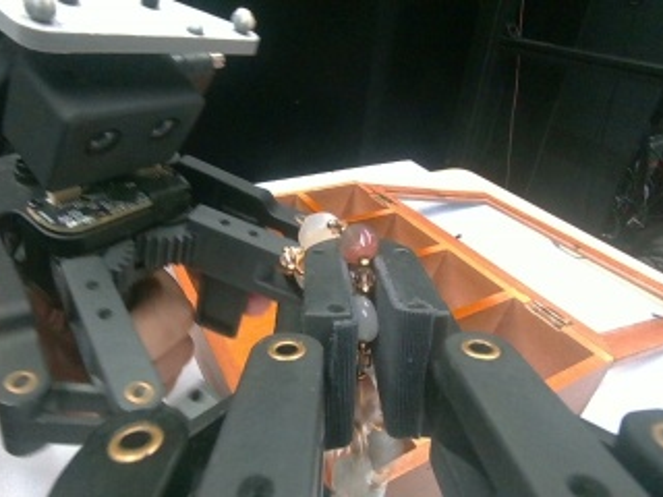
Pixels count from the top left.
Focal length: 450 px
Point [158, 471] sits 49 mm from the camera.
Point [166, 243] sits 148 mm from the camera.
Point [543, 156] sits 1437 mm from the camera.
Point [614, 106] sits 1368 mm from the camera.
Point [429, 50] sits 1344 mm from the camera.
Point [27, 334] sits 98 mm from the camera.
